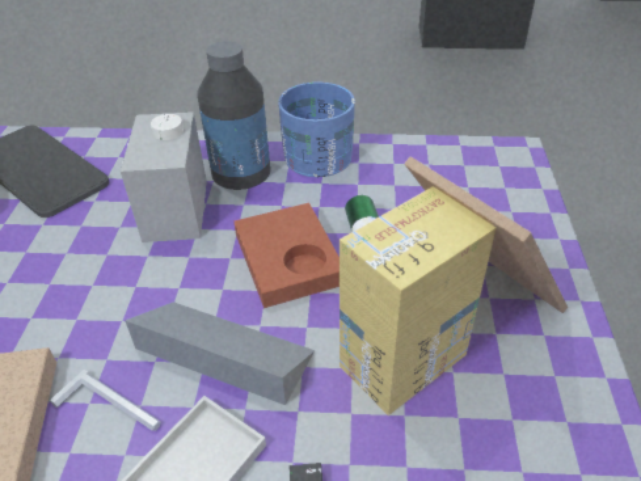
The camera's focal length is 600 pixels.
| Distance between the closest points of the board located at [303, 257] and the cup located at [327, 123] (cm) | 5.7 |
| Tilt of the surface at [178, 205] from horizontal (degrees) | 90 |
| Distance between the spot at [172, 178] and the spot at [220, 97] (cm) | 8.5 |
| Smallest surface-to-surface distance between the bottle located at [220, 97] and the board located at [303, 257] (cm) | 6.0 |
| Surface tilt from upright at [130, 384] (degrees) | 90 |
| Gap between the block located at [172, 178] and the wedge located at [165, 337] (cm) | 7.0 |
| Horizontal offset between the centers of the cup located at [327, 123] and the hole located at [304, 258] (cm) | 16.2 |
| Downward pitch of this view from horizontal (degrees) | 43 |
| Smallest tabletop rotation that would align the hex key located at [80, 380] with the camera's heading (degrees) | 56 |
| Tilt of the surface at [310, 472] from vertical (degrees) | 90 |
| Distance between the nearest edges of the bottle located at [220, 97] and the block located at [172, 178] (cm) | 0.6 |
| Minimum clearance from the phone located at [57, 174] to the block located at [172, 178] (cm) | 4.2 |
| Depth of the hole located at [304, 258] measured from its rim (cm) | 1.2 |
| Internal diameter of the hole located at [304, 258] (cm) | 3.4 |
